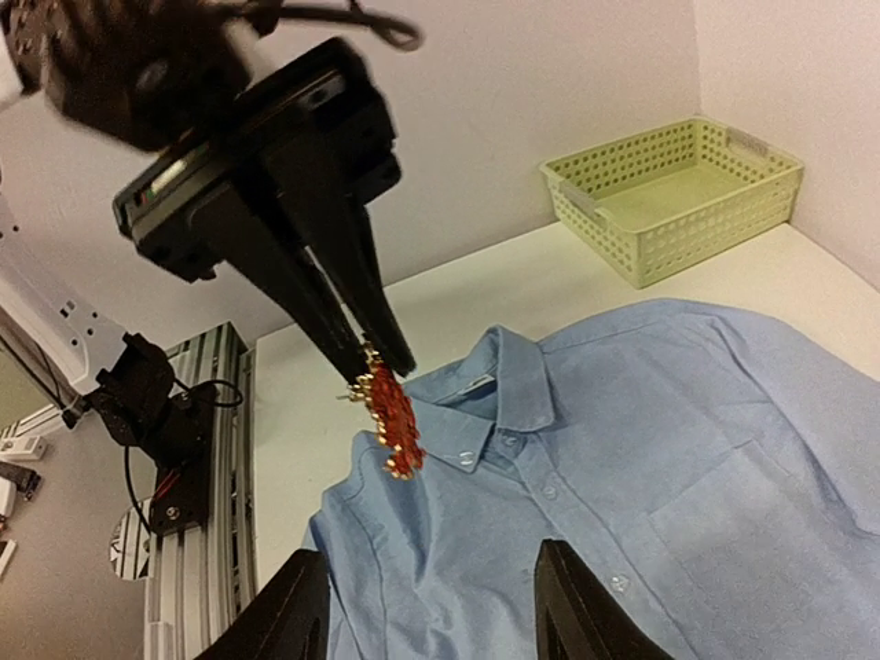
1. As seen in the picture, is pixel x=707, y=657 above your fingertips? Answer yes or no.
No.
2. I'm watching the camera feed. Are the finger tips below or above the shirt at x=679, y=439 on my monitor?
Below.
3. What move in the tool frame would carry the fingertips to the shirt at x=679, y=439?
20.2 cm right, then 13.8 cm down, then 19.9 cm forward.
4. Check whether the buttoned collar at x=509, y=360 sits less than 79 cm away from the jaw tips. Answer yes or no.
Yes.
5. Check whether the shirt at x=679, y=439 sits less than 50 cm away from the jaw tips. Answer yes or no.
Yes.
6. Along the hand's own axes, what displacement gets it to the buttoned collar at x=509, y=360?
7.6 cm right, then 12.4 cm down, then 30.6 cm forward.
